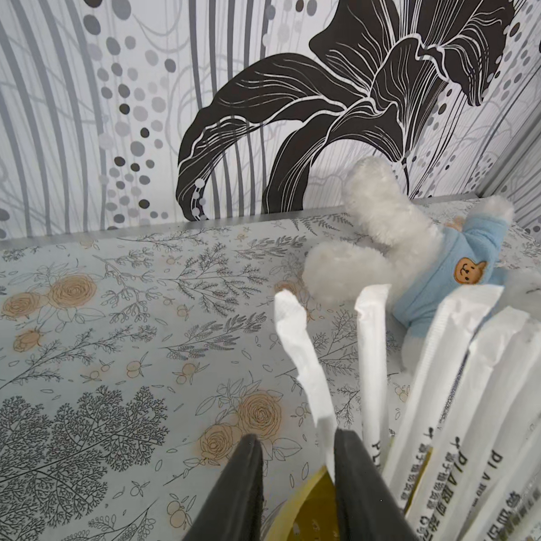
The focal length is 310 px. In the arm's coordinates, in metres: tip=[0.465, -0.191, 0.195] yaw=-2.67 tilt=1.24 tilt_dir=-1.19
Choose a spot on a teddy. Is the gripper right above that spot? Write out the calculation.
Teddy: pixel (435, 258)
Where the gripper would land: (229, 524)
Gap right in the image ≈ 0.186 m
Gap up in the image ≈ 0.218 m
Image right, in the arm's axes = (cos(yaw), sin(yaw)) = (cos(-2.67), sin(-2.67)) = (-0.891, -0.454)
Image up, in the arm's axes = (-sin(yaw), cos(yaw)) = (0.454, -0.891)
Move = gap right × image right + gap up × image up = 0.186 × (-0.891, -0.454) + 0.218 × (0.454, -0.891) = (-0.067, -0.279) m
Goal = tip + move = (0.465, -0.191) + (-0.067, -0.279) = (0.398, -0.470) m
Length of the move = √((-0.067)² + (-0.279)²) = 0.287 m
Lined up (within 0.02 m)? 0.287 ≥ 0.02, so no
